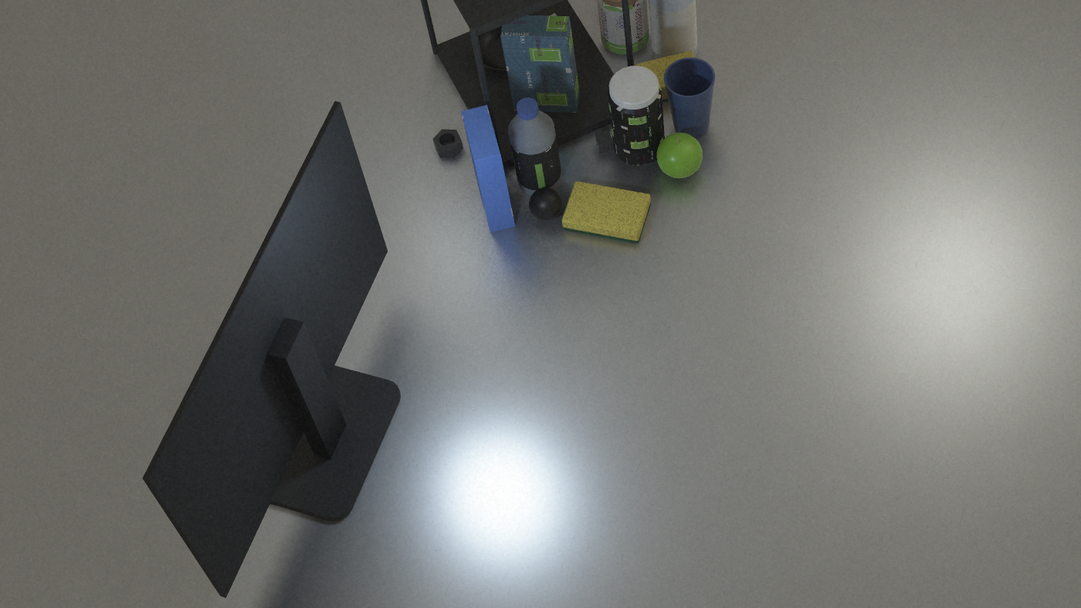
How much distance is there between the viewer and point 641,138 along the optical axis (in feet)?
8.313

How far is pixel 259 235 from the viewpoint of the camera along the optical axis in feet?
8.526

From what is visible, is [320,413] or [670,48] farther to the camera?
[670,48]

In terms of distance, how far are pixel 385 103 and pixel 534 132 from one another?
0.334 metres

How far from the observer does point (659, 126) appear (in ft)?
8.329

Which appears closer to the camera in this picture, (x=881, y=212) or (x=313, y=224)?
(x=313, y=224)

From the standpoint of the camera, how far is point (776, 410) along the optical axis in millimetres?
2358

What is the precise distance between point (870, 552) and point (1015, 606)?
188 millimetres

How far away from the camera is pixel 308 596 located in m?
2.284

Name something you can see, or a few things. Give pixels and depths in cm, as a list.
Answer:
- bottle (534, 148): 248.7 cm
- jar (635, 114): 248.6 cm

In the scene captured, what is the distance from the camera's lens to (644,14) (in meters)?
2.654

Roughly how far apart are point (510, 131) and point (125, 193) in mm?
617

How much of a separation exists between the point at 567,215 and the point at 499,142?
0.148 metres

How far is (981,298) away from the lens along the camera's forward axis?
7.930ft

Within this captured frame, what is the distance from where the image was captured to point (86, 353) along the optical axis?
2.520m

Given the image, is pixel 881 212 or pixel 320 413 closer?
pixel 320 413

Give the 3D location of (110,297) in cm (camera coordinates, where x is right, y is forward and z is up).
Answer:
(-62.7, 256.7, 1.0)

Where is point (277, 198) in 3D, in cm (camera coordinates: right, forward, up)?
(-39.3, 263.2, 15.8)
